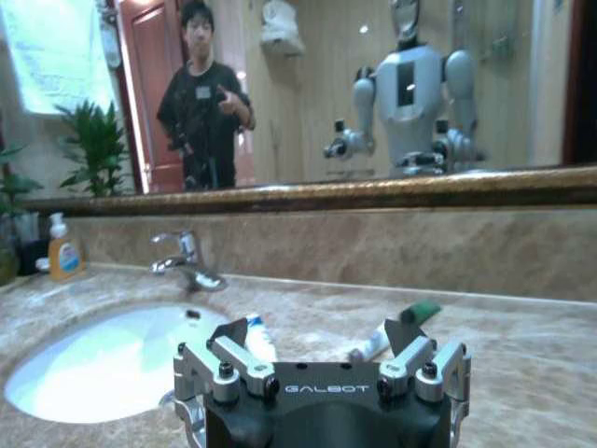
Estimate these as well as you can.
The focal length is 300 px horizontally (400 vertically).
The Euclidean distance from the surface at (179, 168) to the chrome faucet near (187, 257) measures 1.64 metres.
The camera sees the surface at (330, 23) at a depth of 2.71 metres.
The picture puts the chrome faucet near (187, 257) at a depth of 0.74 metres.
